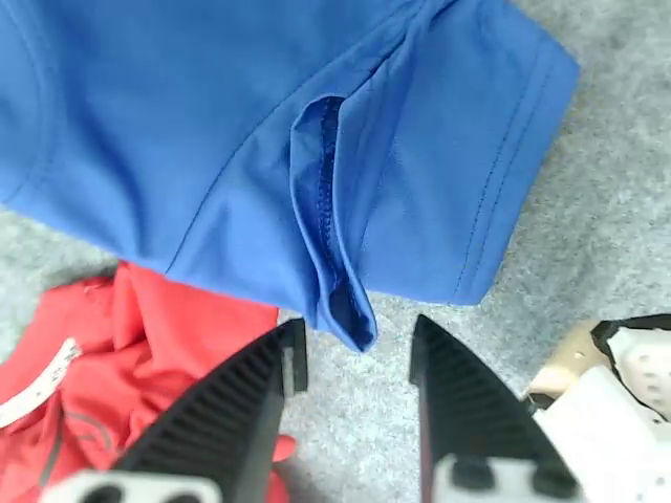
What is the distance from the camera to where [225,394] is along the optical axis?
0.100 m

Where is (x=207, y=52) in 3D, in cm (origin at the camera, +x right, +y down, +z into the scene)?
(-4.5, -7.1, 16.9)

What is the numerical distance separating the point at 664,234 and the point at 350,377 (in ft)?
0.500

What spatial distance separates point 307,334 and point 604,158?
0.147 meters

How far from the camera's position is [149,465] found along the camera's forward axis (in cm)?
8.0

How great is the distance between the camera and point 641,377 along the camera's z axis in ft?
0.689

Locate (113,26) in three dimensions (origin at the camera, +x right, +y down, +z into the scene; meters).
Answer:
(-0.076, -0.079, 0.165)

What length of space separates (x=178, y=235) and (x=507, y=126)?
0.129m

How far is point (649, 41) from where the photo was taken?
17.4 cm

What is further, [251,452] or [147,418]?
[147,418]

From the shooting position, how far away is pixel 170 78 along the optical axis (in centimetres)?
16.8

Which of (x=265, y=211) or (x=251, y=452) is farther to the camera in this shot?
(x=265, y=211)

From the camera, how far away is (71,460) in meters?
0.215

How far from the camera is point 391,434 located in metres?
0.243

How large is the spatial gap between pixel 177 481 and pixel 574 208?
7.26 inches

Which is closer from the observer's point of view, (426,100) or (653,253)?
(426,100)

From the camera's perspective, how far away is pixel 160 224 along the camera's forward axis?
176mm
